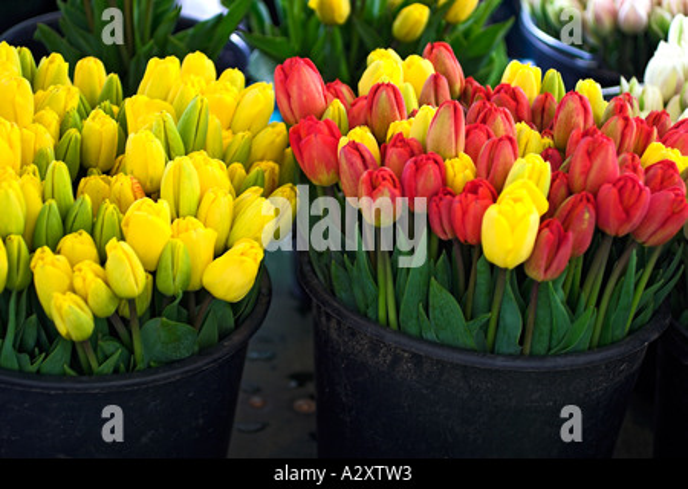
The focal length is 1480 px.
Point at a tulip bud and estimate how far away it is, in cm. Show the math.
Location: (49, 277)
Opposite edges: (48, 248), (52, 318)
Size in the image = √((52 − 48)² + (318 − 248)²) = 70 px
Actual size ≈ 5.7 cm
Distance from the camera = focal length × actual size / size in the image = 1480 × 5.7 / 70 = 120.5 cm
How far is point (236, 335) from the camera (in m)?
1.31
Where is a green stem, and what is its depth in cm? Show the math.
Location: (610, 291)
Opposite edges: (590, 346), (633, 240)
Size in the image = √((633 − 590)² + (346 − 240)²) = 114 px
Actual size ≈ 9.7 cm
Distance from the camera = focal length × actual size / size in the image = 1480 × 9.7 / 114 = 125.9 cm
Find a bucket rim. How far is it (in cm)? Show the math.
Location: (476, 356)
Opposite edges: (305, 289), (644, 350)
Size in the image = √((644 − 305)² + (350 − 289)²) = 344 px
Actual size ≈ 29.7 cm
Distance from the camera = focal length × actual size / size in the image = 1480 × 29.7 / 344 = 127.8 cm
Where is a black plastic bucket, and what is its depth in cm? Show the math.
Location: (462, 393)
Opposite edges: (315, 381), (627, 405)
Size in the image = √((627 − 315)² + (405 − 381)²) = 313 px
Actual size ≈ 27.9 cm
Distance from the camera = focal length × actual size / size in the image = 1480 × 27.9 / 313 = 131.9 cm
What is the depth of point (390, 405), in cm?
134.0
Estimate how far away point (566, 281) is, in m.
1.27
